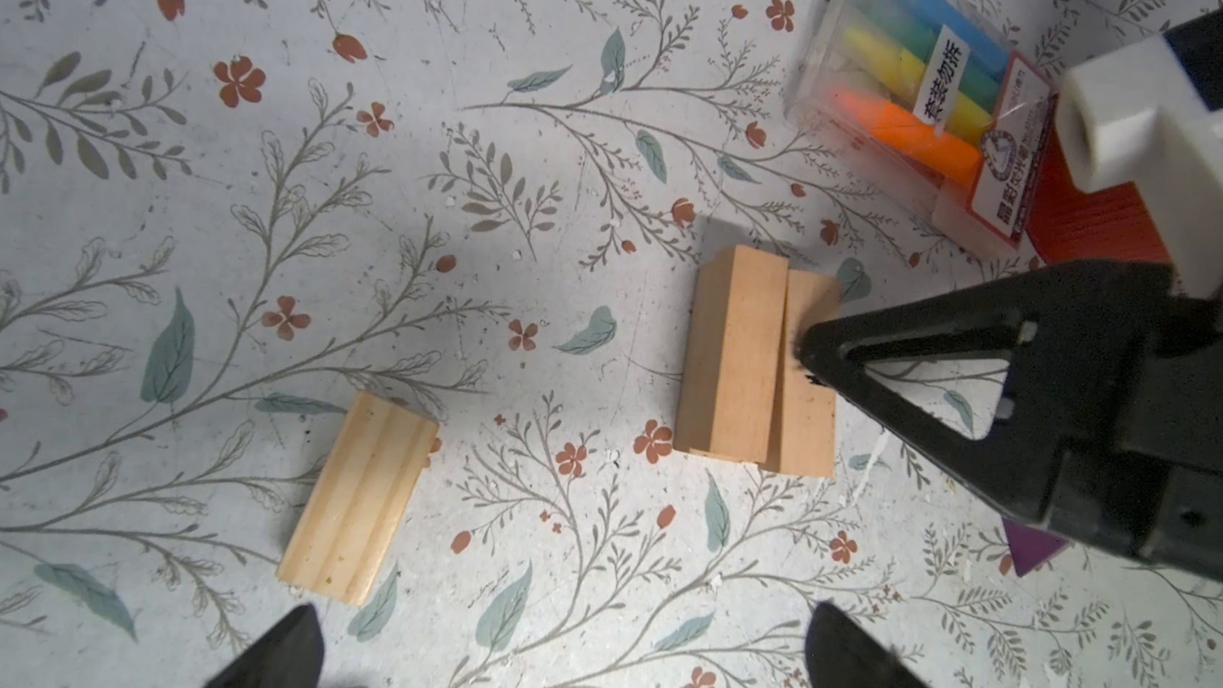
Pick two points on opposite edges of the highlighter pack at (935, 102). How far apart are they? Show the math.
Real size ≈ 13.7 cm
Edge pixels: (825, 12), (1035, 184)
Size in the image = √((1035 − 825)² + (184 − 12)²) = 271 px
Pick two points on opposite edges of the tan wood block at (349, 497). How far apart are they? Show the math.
Real size ≈ 2.9 cm
Edge pixels: (316, 483), (401, 519)
Size in the image = √((401 − 316)² + (519 − 483)²) = 92 px
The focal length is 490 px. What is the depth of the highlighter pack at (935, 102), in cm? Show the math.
Distance = focal length × real size / size in the image = 490 × 13.7 / 271 = 24.8 cm
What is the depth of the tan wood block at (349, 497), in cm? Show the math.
Distance = focal length × real size / size in the image = 490 × 2.9 / 92 = 15.4 cm
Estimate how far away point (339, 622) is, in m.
0.17
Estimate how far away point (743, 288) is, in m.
0.19
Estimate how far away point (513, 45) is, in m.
0.20
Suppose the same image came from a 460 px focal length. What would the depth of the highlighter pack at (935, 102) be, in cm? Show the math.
Distance = focal length × real size / size in the image = 460 × 13.7 / 271 = 23.3 cm
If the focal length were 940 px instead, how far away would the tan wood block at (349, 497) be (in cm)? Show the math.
Distance = focal length × real size / size in the image = 940 × 2.9 / 92 = 29.6 cm
